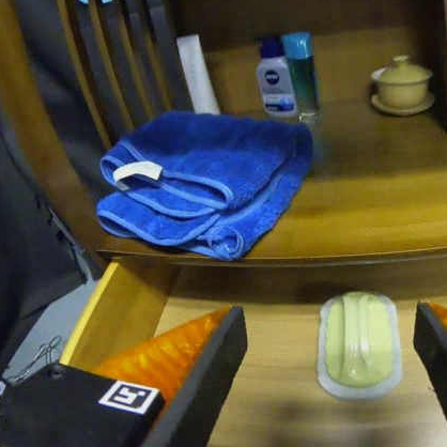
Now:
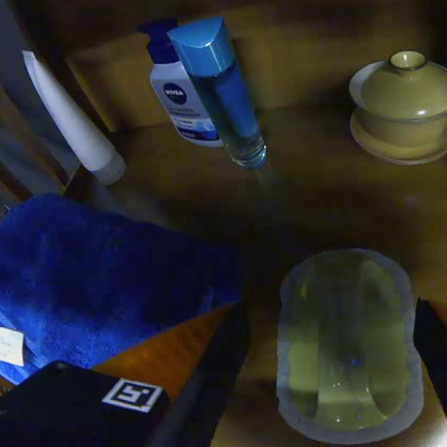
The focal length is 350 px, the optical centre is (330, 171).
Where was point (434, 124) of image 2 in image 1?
[416, 88]
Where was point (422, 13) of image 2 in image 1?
[413, 41]
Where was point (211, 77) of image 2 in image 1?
[301, 60]
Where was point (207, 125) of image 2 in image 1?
[288, 99]
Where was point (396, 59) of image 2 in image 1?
[396, 60]
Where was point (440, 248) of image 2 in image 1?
[422, 143]
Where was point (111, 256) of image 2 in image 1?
[245, 124]
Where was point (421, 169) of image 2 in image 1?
[413, 118]
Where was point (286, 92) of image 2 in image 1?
[333, 89]
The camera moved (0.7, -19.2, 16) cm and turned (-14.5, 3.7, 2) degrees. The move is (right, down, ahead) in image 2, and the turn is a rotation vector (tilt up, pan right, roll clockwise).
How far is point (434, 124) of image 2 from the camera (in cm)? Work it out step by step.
In image 1: (416, 88)
Lens distortion: too large to triangulate
Depth by eye ≈ 22.7 cm
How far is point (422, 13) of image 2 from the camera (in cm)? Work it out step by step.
In image 1: (413, 41)
Lens distortion: too large to triangulate
Depth by eye ≈ 25.6 cm
